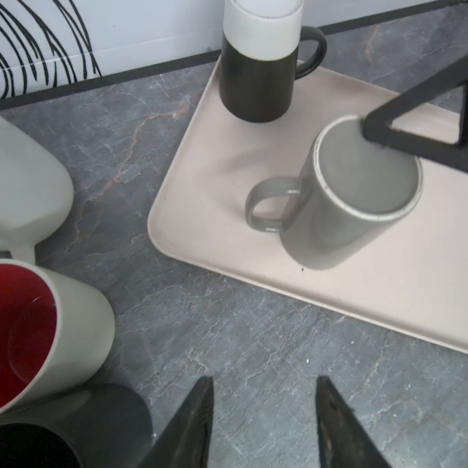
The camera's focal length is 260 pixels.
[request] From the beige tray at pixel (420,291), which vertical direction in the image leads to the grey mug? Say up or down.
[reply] up
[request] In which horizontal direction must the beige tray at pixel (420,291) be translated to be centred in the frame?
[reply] left
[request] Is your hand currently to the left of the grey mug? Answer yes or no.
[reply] yes
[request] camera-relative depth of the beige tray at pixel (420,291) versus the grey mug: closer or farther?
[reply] farther
